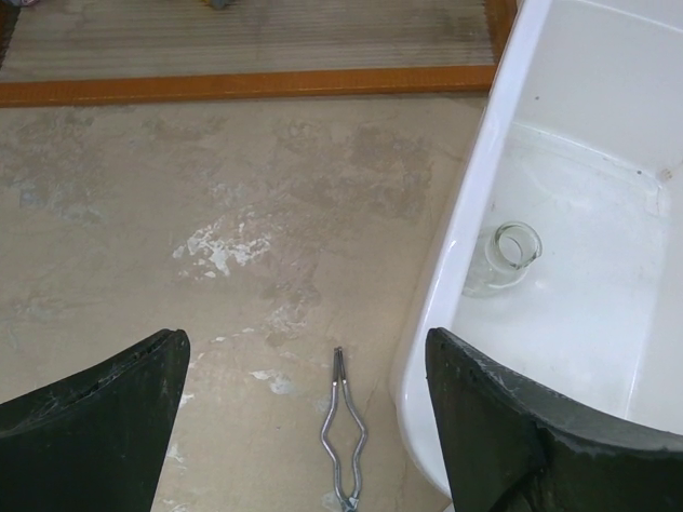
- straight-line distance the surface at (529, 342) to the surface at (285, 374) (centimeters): 20
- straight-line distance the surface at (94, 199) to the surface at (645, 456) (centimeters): 42
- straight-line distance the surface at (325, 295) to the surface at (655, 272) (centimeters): 28
